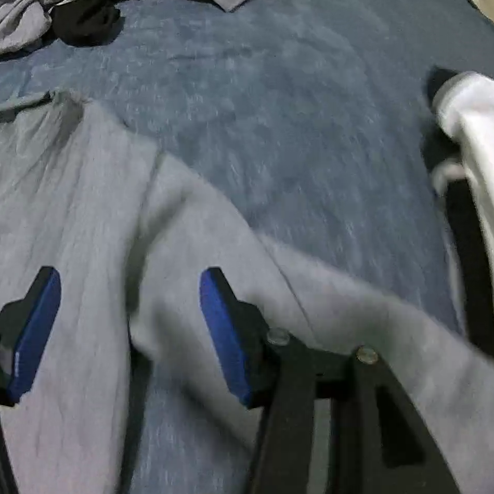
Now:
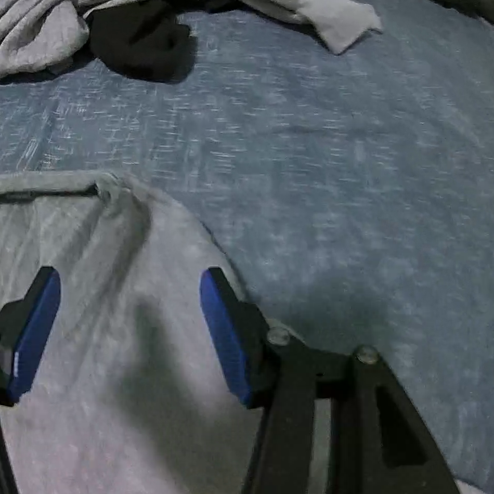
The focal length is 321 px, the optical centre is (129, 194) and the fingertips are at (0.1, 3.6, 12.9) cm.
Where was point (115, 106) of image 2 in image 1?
[69, 63]
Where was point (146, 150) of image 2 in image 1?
[84, 82]
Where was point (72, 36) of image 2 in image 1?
[40, 24]
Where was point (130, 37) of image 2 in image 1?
[78, 19]
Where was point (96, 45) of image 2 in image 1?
[57, 27]
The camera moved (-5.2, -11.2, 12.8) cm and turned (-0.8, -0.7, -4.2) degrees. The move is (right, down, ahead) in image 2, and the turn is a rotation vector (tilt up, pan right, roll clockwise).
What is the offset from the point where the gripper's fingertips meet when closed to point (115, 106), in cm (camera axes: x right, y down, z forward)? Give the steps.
In image 1: (69, 63)
Lens distortion: too large to triangulate
Depth by eye ~ 27.9 cm
Right of the camera ~ -1.2 cm
Down from the camera ~ -7.8 cm
From the fingertips = (right, down, depth) - fingertips = (-1.2, -7.8, 27.9) - (0.1, 3.6, 12.9) = (-1.3, -11.4, 15.0) cm
Between the fingers? no
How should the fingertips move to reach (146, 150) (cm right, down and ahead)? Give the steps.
In image 1: (84, 82)
Lens distortion: too large to triangulate
Depth by eye ~ 24.7 cm
Right of the camera = (x - centre x) * depth / focal length = (146 - 129) * 24.7 / 321 = 1.3 cm
Down from the camera = (y - centre y) * depth / focal length = (150 - 194) * 24.7 / 321 = -3.4 cm
From the fingertips = (right, down, depth) - fingertips = (1.3, -3.4, 24.7) - (0.1, 3.6, 12.9) = (1.2, -7.0, 11.8) cm
Between the fingers? no
